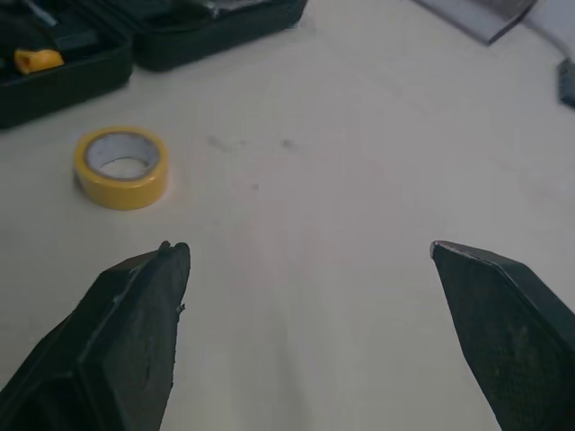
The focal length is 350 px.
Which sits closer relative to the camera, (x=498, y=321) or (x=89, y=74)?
(x=498, y=321)

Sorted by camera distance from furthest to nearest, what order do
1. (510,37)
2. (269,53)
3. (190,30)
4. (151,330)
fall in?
1. (510,37)
2. (269,53)
3. (190,30)
4. (151,330)

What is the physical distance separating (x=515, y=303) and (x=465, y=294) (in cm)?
1.8

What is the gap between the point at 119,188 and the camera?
0.576 ft

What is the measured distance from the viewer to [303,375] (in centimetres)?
15.6

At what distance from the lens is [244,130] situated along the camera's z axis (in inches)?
9.65

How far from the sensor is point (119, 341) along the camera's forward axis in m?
0.057

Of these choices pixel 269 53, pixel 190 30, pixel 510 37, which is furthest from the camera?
pixel 510 37

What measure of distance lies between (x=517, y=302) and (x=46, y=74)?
0.234 m

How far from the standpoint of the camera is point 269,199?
214 mm

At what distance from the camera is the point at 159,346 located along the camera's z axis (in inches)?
2.90

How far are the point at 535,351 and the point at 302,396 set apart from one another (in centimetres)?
11.1

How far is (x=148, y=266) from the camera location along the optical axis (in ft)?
0.245

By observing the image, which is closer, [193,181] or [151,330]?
[151,330]

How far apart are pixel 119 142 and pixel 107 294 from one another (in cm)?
15.8

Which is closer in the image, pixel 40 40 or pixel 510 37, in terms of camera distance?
pixel 40 40

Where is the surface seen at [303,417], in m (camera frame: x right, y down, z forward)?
(0.006, 0.083, 0.146)

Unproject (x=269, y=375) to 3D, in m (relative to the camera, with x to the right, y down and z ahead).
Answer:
(-0.008, 0.069, 0.152)

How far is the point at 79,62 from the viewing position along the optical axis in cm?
20.3

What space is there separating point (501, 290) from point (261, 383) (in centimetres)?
11.2

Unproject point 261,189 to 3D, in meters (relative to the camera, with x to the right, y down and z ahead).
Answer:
(-0.016, -0.016, 0.217)

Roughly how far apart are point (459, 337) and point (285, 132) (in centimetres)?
19.6

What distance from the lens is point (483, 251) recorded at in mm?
81
